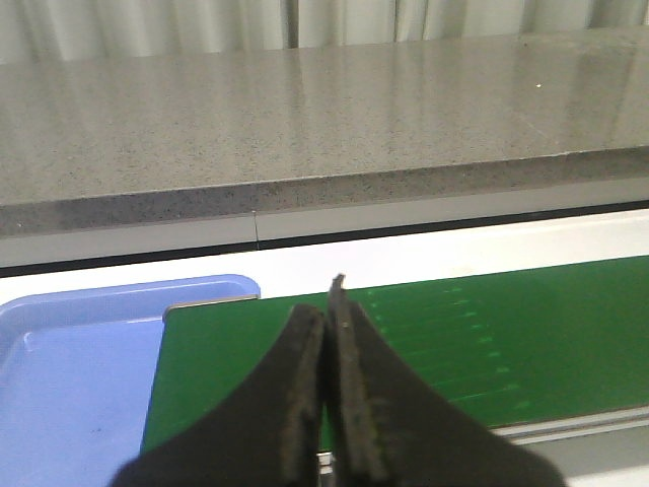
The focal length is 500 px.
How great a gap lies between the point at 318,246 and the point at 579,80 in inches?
20.90

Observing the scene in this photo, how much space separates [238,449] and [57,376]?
1.521ft

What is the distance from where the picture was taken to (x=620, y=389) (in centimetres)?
34.0

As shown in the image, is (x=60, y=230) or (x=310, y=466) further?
(x=60, y=230)

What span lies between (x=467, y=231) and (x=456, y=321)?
0.809 feet

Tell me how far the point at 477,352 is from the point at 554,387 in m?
0.06

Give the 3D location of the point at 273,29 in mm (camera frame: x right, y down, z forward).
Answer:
(-111, -408, 1067)

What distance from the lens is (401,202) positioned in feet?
1.98

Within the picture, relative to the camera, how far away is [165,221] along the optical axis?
22.48 inches

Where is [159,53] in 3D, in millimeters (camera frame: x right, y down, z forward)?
(-365, -369, 1103)

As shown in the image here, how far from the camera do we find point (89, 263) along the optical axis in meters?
0.59

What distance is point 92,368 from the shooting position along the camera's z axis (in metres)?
0.46

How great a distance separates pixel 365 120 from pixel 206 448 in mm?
668

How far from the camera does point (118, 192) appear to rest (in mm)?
546

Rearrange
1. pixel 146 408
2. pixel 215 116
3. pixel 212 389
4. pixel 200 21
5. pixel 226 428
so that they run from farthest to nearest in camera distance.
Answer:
1. pixel 200 21
2. pixel 215 116
3. pixel 146 408
4. pixel 212 389
5. pixel 226 428

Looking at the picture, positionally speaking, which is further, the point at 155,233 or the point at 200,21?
the point at 200,21

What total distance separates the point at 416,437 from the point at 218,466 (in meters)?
0.03

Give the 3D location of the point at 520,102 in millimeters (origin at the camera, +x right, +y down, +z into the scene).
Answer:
(287, -173, 735)

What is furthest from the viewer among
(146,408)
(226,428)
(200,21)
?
(200,21)

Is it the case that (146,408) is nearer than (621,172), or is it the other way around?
(146,408)

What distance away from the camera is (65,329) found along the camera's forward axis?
1.639 feet

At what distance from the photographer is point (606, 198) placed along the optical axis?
64.4 centimetres

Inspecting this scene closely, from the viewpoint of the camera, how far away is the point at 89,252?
0.58 m
